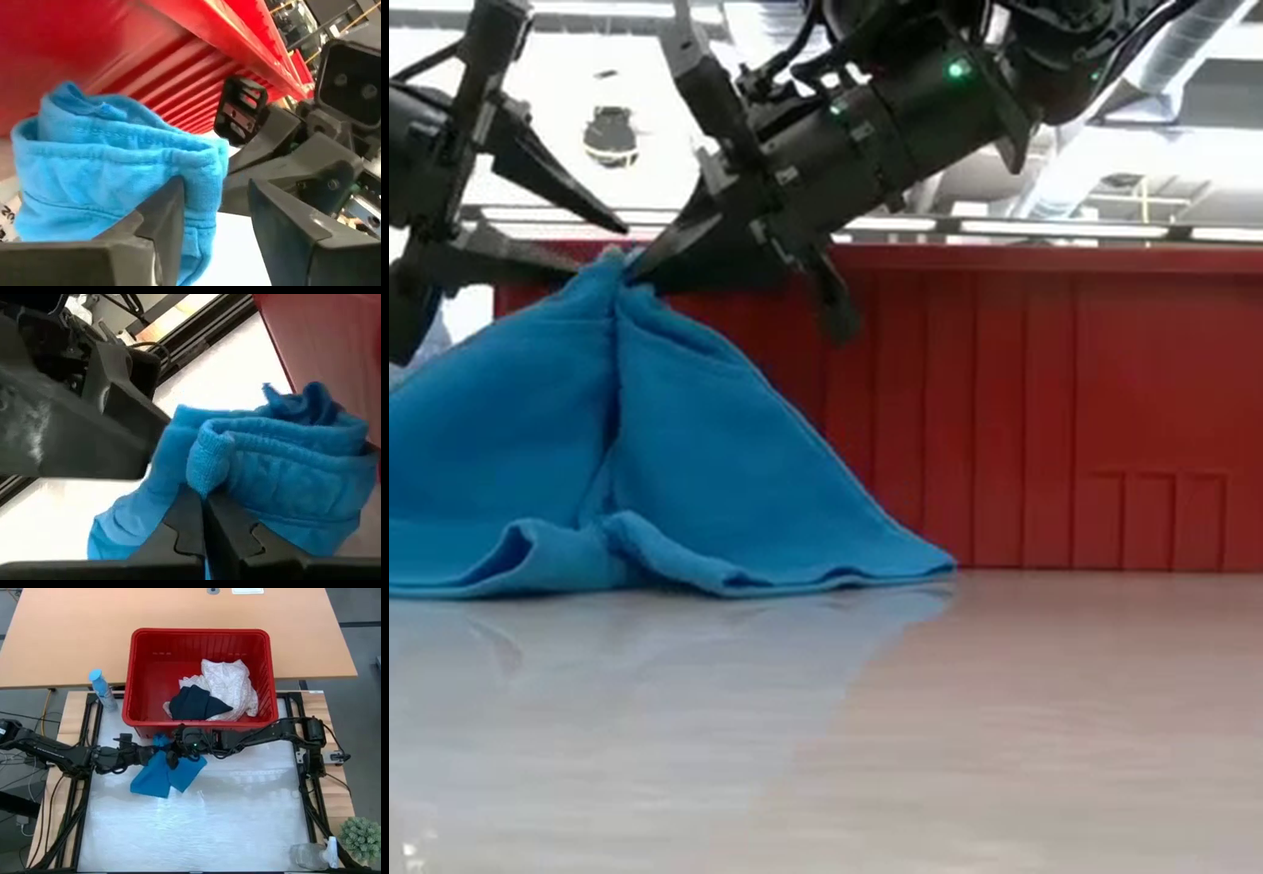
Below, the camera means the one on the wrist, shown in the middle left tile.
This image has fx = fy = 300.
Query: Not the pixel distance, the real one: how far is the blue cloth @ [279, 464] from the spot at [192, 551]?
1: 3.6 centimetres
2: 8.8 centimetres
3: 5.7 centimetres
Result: 3
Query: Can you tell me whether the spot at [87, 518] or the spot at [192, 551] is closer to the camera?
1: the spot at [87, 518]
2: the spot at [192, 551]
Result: 2
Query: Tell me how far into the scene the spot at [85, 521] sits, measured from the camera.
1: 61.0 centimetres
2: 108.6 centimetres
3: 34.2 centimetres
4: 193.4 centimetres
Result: 3
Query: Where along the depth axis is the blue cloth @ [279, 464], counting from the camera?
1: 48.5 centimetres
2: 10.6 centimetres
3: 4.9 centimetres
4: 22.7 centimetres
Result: 2
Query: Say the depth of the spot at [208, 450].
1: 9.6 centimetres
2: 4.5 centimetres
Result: 1
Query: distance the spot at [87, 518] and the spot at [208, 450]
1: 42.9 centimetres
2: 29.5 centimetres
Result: 2
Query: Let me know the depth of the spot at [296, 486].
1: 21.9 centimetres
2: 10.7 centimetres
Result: 2
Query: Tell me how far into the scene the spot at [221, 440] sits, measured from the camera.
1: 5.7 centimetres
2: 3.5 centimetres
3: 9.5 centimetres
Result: 3
